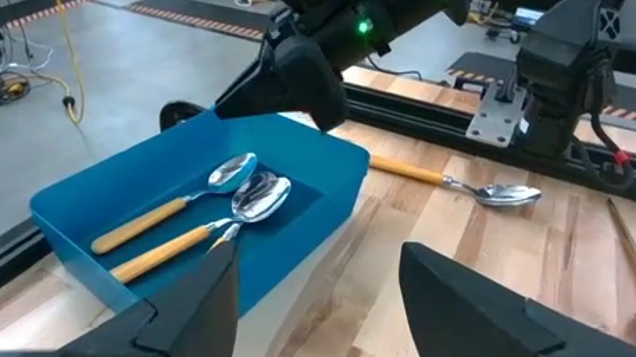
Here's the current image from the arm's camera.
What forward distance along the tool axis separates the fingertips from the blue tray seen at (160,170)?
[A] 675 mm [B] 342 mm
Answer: B
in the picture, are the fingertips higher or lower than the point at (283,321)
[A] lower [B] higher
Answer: B
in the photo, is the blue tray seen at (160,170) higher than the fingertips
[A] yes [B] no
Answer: A
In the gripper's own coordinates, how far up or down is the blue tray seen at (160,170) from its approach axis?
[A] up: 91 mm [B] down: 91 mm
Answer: B
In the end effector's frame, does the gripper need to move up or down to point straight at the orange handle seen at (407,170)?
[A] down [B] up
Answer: A
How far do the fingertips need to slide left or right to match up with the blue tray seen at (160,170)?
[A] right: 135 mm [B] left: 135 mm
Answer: B
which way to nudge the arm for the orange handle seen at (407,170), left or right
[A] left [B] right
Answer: B
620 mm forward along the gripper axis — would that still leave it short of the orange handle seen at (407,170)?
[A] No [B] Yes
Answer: A
